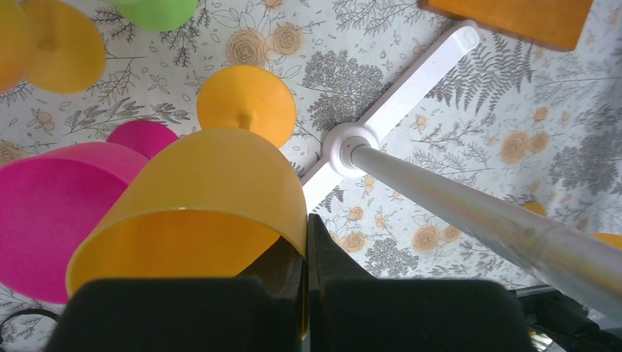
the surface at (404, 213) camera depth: 16 in
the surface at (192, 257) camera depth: 6 in
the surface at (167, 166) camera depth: 4 in
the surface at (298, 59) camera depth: 13 in
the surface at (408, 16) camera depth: 13 in
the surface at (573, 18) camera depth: 14 in
